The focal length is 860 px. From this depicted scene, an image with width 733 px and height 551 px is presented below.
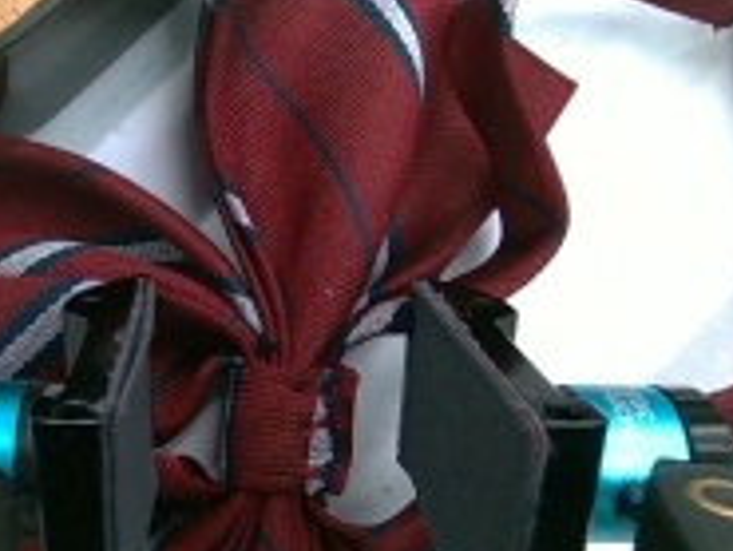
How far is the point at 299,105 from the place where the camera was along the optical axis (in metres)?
0.097

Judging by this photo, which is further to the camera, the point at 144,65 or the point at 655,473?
the point at 144,65

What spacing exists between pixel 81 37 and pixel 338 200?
3.7cm

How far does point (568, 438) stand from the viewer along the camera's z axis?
0.070 meters

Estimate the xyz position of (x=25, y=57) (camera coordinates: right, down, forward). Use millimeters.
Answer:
(-37, -24, 90)

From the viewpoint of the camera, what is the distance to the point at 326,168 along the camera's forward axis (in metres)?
0.096

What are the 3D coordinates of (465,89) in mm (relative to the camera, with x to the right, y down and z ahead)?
(11, -22, 107)

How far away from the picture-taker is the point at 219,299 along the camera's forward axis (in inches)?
3.64

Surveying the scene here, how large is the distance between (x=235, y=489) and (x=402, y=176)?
3.9cm

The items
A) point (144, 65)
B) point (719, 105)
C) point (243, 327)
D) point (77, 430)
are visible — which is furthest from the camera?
point (719, 105)

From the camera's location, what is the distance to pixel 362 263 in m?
0.095

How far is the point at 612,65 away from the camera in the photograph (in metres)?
0.138

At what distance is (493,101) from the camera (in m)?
0.105

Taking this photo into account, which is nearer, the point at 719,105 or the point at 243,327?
the point at 243,327

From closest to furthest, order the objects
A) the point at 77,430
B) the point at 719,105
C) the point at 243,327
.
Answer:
1. the point at 77,430
2. the point at 243,327
3. the point at 719,105

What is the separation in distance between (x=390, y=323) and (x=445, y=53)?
33 mm

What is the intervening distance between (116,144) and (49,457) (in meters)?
0.063

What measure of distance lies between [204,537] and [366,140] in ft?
0.151

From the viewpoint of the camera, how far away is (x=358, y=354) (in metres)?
0.110

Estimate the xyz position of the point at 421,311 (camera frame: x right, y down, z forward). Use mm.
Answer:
(5, 4, 96)

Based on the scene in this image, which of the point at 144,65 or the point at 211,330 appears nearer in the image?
the point at 211,330

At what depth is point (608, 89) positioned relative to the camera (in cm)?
13.7

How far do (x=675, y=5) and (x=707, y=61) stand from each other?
0.50 inches
